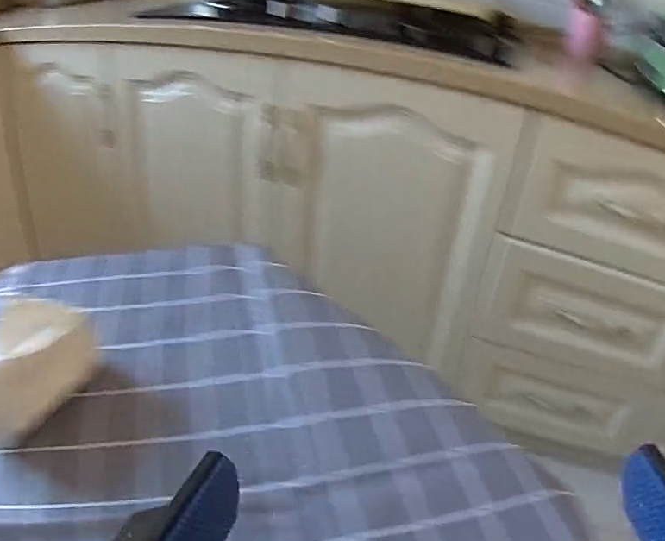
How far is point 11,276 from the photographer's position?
1.259ft

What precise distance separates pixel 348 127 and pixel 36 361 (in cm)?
67.5

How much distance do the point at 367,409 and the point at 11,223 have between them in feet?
4.445

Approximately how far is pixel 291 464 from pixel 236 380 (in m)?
0.069

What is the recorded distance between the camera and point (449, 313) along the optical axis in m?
0.969

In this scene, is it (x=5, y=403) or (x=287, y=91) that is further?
(x=287, y=91)

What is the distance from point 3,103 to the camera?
3.661 ft

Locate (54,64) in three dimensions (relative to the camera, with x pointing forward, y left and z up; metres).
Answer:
(1.019, 0.644, 0.466)

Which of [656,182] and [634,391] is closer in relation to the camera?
[656,182]

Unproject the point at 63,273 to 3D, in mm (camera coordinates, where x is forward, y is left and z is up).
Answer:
(390, 219, 1)

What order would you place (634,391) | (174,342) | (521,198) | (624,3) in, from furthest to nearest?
(624,3) → (634,391) → (521,198) → (174,342)

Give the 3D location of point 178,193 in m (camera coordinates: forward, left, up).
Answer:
(1.067, 0.322, 0.160)

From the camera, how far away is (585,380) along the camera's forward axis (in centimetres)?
92.8

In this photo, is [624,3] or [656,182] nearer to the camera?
[656,182]

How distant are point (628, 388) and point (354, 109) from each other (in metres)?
0.730

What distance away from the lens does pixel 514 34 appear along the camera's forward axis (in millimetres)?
1087

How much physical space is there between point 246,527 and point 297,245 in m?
0.804

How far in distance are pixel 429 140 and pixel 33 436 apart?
2.299 feet

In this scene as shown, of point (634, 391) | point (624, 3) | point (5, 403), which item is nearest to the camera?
point (5, 403)

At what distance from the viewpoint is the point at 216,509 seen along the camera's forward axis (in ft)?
0.328

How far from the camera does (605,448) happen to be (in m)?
0.998

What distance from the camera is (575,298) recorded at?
2.780ft

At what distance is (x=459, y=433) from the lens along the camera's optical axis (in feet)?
0.943
